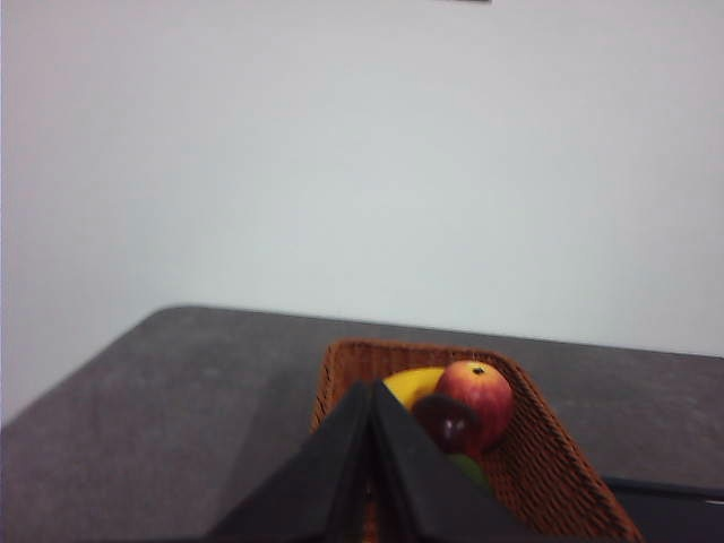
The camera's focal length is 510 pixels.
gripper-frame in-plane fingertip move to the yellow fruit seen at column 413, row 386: 3.9 cm to the right, then 19.8 cm down
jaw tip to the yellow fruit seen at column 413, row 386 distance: 36.8 cm
